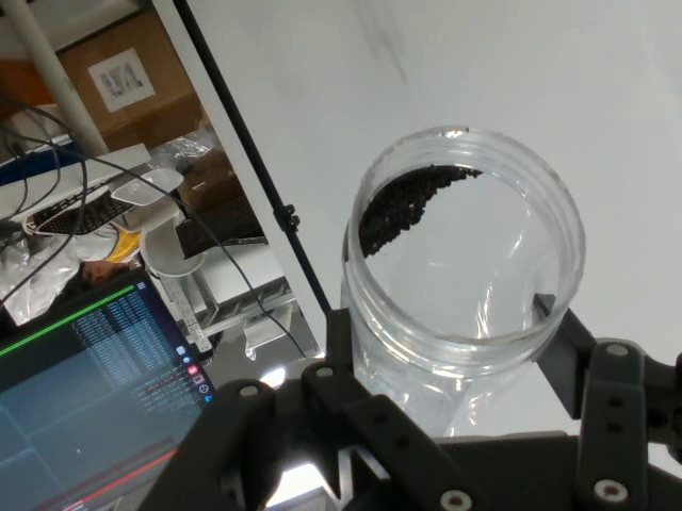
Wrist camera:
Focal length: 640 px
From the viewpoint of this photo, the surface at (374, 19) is 106 cm away.
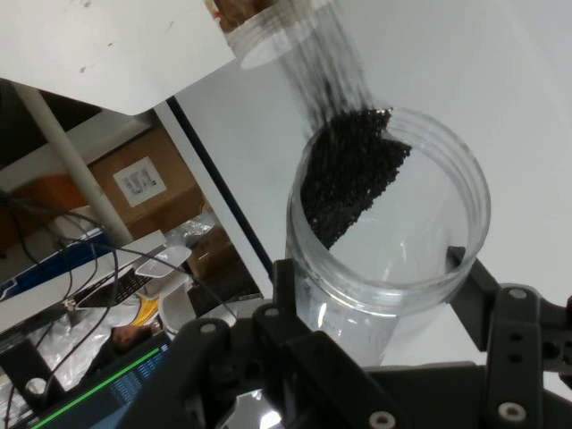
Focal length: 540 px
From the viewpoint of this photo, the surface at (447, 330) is 112 cm away.
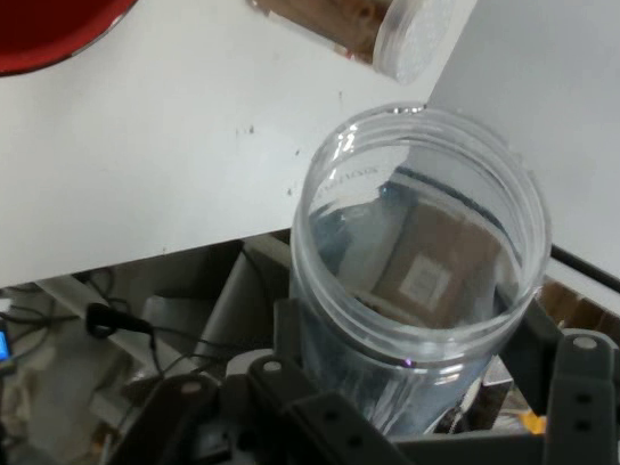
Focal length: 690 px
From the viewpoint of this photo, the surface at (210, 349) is 151 cm away.
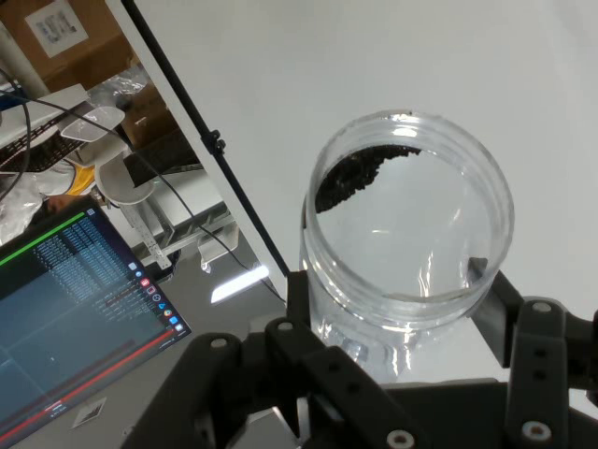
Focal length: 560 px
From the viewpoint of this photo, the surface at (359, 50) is 107 cm away.
